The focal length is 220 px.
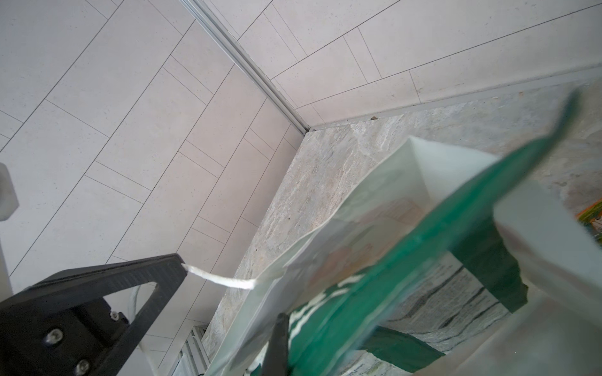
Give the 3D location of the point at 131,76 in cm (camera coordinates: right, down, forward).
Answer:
(-41.6, -25.4, 52.4)

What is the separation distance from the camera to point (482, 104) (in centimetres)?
40.2

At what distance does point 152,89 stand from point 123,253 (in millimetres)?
404

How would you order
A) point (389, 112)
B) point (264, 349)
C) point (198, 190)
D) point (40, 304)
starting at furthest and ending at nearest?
point (198, 190) → point (389, 112) → point (264, 349) → point (40, 304)

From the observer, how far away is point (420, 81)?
474mm

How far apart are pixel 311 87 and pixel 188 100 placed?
0.350 meters

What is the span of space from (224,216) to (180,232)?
13.4 centimetres

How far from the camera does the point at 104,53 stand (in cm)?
49.2

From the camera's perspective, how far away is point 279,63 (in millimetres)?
629

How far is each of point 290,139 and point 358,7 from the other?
44.3 cm

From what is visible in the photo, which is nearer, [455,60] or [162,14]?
[455,60]

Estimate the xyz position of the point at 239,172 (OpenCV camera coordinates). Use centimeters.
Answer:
(-20.7, -4.4, 70.5)

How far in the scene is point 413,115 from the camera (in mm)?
491

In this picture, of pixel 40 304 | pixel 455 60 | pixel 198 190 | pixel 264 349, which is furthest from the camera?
pixel 198 190

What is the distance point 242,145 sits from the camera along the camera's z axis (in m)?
0.703

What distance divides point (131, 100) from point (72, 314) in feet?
1.893

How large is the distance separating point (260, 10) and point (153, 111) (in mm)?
352

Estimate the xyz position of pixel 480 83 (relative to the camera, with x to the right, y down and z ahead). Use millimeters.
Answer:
(324, -175, 417)

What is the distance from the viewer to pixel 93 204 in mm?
494

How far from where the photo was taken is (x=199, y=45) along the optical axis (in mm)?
606

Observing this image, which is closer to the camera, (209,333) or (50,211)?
(50,211)

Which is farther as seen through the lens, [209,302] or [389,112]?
[209,302]

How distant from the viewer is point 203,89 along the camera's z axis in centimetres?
62.2
